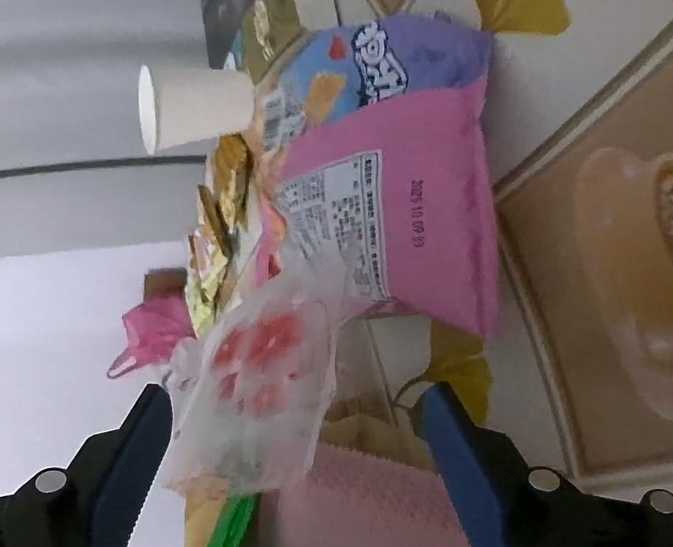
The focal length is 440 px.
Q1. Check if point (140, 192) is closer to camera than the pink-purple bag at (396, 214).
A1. no

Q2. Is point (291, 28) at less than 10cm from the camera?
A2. no

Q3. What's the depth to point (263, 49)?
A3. Looks like 24.2cm.

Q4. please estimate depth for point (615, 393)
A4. It's 10.5cm away.

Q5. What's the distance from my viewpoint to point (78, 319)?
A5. It's 139.0cm away.

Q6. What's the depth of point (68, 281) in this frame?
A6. Close to 118.0cm.

